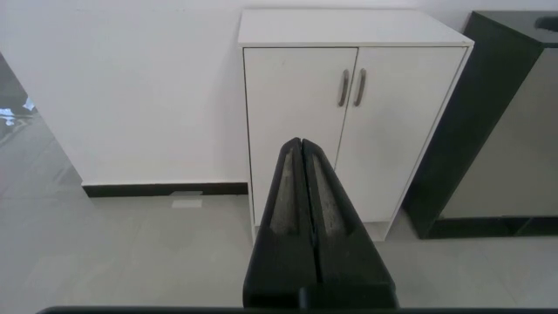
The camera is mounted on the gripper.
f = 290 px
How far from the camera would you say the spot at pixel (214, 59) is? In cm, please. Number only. 80.6
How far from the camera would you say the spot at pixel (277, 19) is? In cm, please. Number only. 66.0
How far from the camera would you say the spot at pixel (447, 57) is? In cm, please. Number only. 58.7
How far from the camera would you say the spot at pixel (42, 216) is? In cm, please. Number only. 106.4
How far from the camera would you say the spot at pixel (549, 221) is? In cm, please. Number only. 100.8
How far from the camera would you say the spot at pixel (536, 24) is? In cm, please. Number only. 66.4
